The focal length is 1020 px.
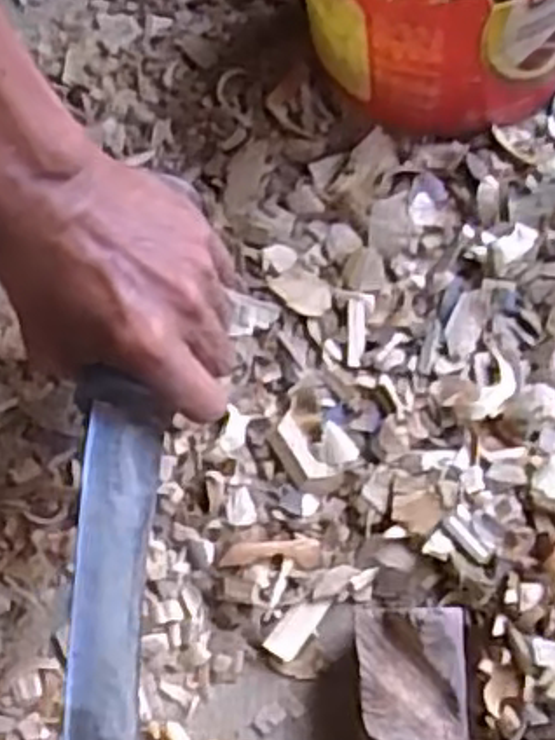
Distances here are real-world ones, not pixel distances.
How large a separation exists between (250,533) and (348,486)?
0.159 ft

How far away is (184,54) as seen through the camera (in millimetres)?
553

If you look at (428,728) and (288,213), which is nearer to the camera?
(428,728)

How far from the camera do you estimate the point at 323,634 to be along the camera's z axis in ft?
1.440

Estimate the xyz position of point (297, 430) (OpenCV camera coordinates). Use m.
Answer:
(0.009, 0.027, 0.460)

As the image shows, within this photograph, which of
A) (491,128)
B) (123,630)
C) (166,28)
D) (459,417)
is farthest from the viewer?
(166,28)

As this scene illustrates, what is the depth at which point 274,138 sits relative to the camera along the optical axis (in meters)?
0.529

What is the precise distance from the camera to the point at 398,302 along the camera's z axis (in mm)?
484

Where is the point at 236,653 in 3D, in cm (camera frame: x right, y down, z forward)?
(-1.8, 12.4, 43.7)

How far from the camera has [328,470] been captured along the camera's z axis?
17.85 inches

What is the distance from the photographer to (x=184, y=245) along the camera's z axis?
15.89 inches

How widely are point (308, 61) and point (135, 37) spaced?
0.302ft

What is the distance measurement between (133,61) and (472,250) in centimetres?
20.7

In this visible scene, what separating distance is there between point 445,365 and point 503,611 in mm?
118

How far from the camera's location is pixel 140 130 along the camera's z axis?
537 mm

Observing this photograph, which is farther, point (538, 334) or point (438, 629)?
point (538, 334)

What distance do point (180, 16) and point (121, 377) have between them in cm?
25.3

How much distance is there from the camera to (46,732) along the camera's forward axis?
43.5 centimetres

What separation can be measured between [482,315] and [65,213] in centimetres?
19.6

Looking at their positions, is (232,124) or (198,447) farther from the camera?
(232,124)

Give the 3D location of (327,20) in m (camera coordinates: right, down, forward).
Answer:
(0.024, -0.162, 0.490)

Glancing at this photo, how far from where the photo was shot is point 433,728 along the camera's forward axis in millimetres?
392

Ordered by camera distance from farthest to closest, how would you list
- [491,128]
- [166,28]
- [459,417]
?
[166,28]
[491,128]
[459,417]
